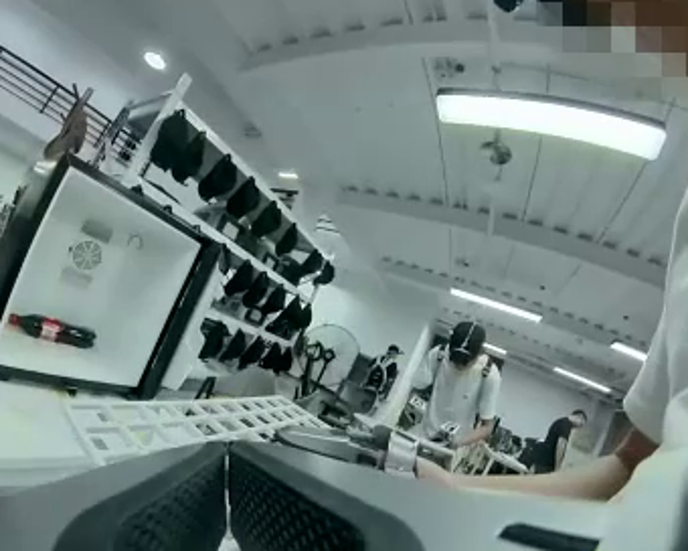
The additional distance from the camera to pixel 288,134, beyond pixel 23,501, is 2.6 meters.
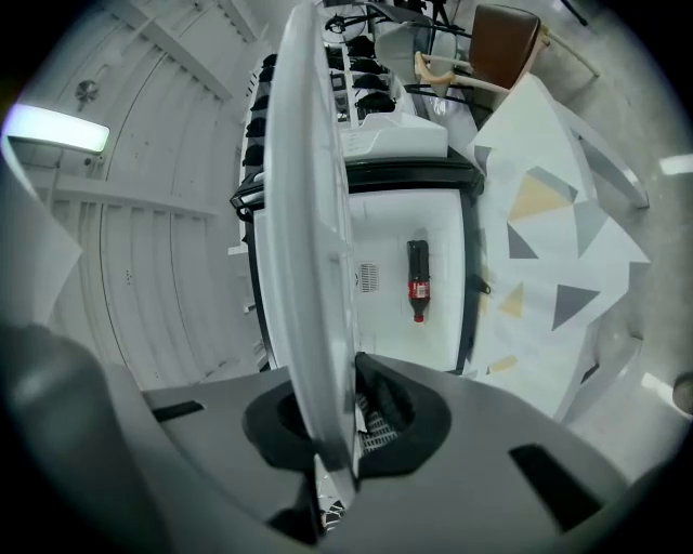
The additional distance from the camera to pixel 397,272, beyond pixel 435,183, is 0.2 meters.
